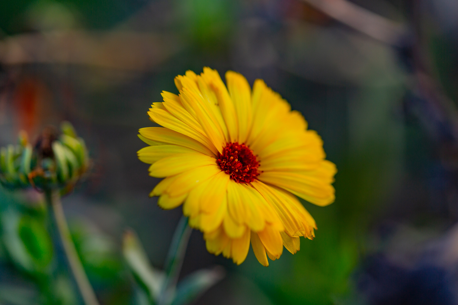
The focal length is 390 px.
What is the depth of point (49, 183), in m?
0.11
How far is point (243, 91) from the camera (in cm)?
12.4
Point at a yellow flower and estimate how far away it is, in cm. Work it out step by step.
Pixel: (237, 165)
Endpoints: (164, 91), (308, 237)
Apparent size = sqrt((308 - 164)^2 + (237 - 91)^2) = 205 px
Real size ≈ 5.6 cm
Distance from the camera = focal length * real size / apparent size = 390 * 5.6 / 205 = 10.7 cm
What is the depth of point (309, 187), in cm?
11.7
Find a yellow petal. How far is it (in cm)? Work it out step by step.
Pixel: (306, 183)
Endpoints: (257, 177), (332, 185)
Apparent size = sqrt((332 - 257)^2 + (185 - 177)^2) = 75 px
Real size ≈ 2.2 cm
Distance from the camera = focal length * real size / apparent size = 390 * 2.2 / 75 = 11.4 cm
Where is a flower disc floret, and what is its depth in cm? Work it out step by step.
Pixel: (238, 163)
Endpoints: (224, 147), (254, 178)
Apparent size = sqrt((254 - 224)^2 + (178 - 147)^2) = 43 px
Real size ≈ 1.3 cm
Distance from the camera = focal length * real size / apparent size = 390 * 1.3 / 43 = 11.8 cm
